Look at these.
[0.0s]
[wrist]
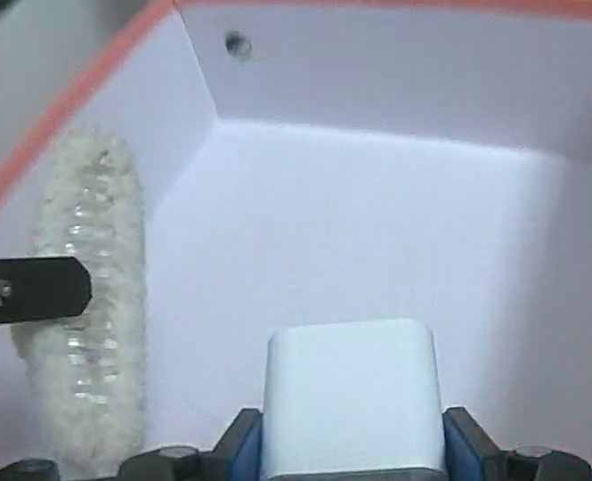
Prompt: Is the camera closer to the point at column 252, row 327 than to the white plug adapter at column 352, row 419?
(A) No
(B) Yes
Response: (A) No

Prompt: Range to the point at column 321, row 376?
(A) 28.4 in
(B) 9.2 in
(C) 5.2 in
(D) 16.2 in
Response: (C) 5.2 in

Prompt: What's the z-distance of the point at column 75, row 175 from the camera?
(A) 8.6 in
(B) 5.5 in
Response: (A) 8.6 in

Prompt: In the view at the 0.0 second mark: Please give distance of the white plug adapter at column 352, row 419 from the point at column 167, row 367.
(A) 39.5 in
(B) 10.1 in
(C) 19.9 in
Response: (B) 10.1 in

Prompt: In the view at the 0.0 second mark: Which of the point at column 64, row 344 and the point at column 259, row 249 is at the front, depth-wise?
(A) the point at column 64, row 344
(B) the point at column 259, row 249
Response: (A) the point at column 64, row 344

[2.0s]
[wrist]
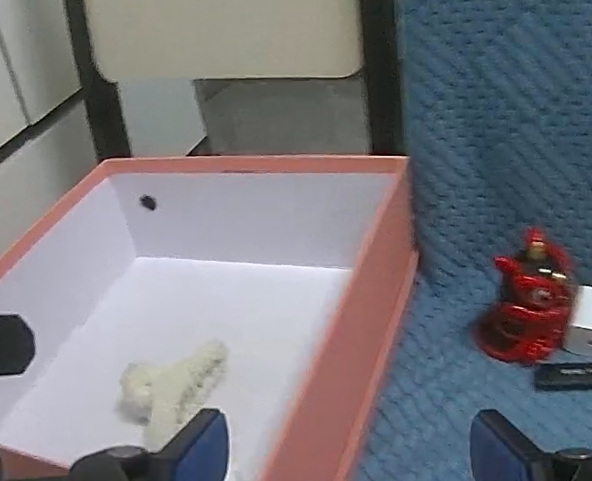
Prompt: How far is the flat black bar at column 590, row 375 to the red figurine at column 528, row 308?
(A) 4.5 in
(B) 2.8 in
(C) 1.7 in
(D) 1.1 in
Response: (B) 2.8 in

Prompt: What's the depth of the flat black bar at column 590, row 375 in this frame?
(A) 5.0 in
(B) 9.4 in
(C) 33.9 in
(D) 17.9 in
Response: (D) 17.9 in

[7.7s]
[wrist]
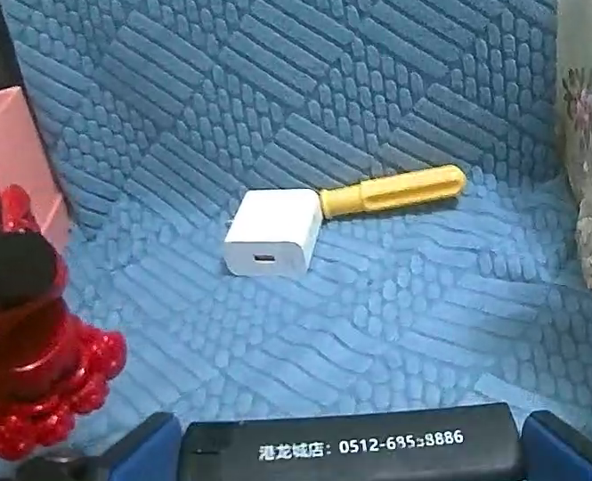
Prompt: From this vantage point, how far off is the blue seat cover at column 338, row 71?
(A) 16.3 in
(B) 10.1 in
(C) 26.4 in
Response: (A) 16.3 in

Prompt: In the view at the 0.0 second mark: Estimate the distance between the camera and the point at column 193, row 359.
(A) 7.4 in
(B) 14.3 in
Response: (B) 14.3 in

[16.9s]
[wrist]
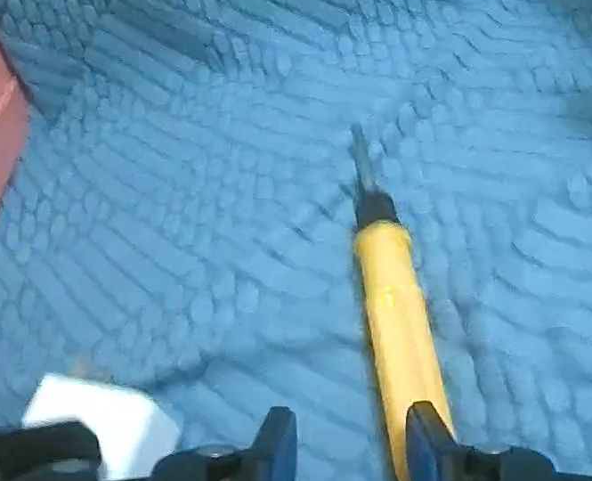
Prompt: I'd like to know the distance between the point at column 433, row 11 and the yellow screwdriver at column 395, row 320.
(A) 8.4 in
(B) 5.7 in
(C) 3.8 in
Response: (A) 8.4 in

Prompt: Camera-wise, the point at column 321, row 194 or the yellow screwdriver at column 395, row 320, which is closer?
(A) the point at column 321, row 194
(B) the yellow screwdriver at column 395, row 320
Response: (B) the yellow screwdriver at column 395, row 320

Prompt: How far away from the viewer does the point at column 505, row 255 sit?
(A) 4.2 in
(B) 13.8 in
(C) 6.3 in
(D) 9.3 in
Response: (D) 9.3 in

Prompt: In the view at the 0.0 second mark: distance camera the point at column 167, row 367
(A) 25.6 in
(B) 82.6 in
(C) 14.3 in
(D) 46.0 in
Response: (C) 14.3 in

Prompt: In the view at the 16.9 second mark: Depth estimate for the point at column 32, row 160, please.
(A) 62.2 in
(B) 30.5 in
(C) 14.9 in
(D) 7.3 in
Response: (C) 14.9 in

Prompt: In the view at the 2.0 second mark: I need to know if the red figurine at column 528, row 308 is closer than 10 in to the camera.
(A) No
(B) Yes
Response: (A) No

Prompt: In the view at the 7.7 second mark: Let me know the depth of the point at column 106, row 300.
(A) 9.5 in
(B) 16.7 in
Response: (B) 16.7 in

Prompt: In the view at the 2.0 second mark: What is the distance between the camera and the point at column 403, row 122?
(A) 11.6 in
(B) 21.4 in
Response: (B) 21.4 in

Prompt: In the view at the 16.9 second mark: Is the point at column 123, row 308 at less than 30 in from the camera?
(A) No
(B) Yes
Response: (B) Yes

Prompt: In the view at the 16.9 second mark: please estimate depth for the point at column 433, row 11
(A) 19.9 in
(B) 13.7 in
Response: (B) 13.7 in

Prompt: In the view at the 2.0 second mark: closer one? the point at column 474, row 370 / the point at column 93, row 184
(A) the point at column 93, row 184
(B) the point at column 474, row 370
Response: (B) the point at column 474, row 370

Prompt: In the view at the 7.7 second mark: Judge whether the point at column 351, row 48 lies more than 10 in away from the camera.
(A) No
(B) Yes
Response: (B) Yes

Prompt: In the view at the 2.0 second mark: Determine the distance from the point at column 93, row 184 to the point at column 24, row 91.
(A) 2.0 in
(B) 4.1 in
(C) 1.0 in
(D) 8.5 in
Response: (D) 8.5 in

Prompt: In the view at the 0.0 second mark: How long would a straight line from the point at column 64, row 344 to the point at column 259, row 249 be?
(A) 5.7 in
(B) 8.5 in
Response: (B) 8.5 in

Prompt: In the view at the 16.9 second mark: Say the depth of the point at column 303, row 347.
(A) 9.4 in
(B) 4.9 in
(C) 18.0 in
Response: (A) 9.4 in

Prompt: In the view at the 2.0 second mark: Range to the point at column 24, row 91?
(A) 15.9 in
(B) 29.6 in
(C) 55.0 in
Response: (B) 29.6 in

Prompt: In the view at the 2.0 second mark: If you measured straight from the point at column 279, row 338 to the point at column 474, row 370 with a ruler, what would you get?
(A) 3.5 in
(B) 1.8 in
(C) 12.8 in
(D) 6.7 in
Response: (D) 6.7 in

